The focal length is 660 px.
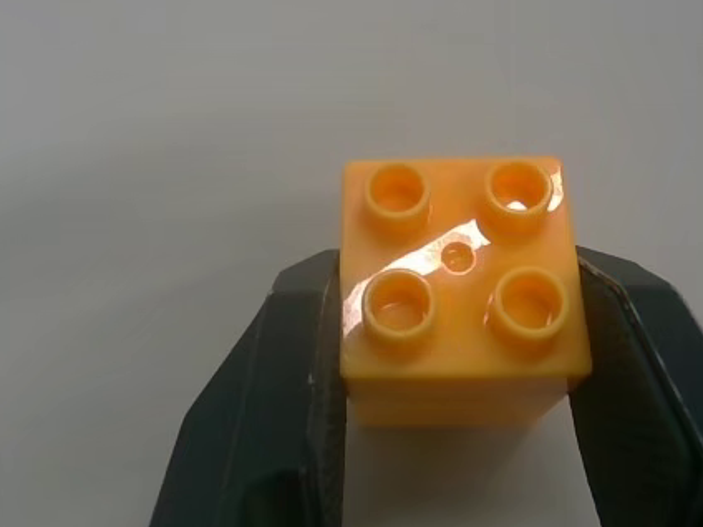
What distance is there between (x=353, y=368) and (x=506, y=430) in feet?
0.098

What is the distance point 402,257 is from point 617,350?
0.094 ft

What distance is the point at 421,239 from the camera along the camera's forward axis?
0.286 feet

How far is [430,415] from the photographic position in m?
0.095

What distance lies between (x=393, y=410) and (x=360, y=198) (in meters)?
0.030

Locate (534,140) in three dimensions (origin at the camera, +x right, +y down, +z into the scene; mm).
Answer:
(34, -23, 120)

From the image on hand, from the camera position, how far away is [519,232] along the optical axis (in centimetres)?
8.6

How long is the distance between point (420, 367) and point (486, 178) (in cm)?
2.6

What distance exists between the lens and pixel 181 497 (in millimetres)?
61

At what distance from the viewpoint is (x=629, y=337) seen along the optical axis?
71mm

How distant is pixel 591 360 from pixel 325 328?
3.3 centimetres

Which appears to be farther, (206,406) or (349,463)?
(349,463)

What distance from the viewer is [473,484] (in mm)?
93

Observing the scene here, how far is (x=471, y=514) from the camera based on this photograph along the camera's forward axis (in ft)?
0.299

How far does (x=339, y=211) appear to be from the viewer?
0.114 m

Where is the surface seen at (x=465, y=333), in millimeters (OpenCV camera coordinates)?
(14, 9, 81)

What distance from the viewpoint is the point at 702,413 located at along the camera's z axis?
61 mm

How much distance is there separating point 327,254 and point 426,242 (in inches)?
0.58

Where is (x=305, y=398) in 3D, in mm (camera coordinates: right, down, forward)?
(-4, 13, 66)
